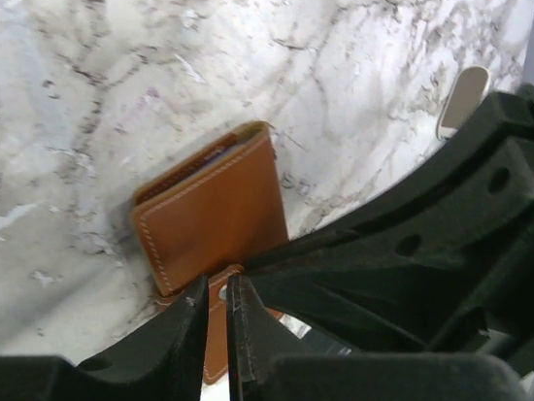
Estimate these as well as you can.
Measured left/right from the fingertips, the brown card holder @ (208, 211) sits 0.5 centimetres left.
Along the camera's viewing axis, the brown card holder is 16.9 centimetres out.
